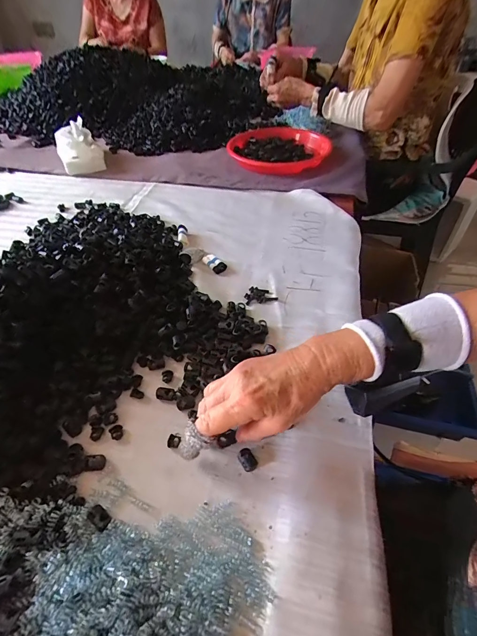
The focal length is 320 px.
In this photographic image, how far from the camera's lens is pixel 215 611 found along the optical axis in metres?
0.233

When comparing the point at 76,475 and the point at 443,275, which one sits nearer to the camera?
the point at 76,475

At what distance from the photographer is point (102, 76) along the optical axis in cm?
97.6

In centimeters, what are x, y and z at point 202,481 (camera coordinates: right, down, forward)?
(-3.4, 15.3, 30.1)

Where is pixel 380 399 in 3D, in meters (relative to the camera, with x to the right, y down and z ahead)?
(0.137, 0.079, 0.310)

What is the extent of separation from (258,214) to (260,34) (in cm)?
94.8

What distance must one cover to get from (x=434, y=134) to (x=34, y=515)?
2.800 feet

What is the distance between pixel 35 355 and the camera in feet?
1.126

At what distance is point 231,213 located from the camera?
611 millimetres

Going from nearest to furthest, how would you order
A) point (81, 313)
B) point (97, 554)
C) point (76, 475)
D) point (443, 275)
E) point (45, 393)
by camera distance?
point (97, 554) → point (76, 475) → point (45, 393) → point (81, 313) → point (443, 275)

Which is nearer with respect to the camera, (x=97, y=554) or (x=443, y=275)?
(x=97, y=554)

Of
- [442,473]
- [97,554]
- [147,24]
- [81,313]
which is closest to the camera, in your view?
[97,554]

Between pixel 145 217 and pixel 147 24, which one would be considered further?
pixel 147 24

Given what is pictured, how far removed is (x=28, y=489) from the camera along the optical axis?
276mm

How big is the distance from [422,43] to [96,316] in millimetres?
572

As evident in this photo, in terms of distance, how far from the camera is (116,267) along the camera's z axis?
41.8cm

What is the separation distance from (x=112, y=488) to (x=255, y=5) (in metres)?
1.483

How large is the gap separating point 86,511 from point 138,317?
8.09 inches

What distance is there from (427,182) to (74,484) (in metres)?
0.804

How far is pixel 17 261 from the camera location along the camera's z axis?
1.246 feet

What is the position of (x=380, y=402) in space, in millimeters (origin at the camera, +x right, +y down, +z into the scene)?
(136, 81, 310)

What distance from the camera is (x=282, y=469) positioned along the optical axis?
0.990 feet

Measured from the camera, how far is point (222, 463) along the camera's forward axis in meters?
0.311
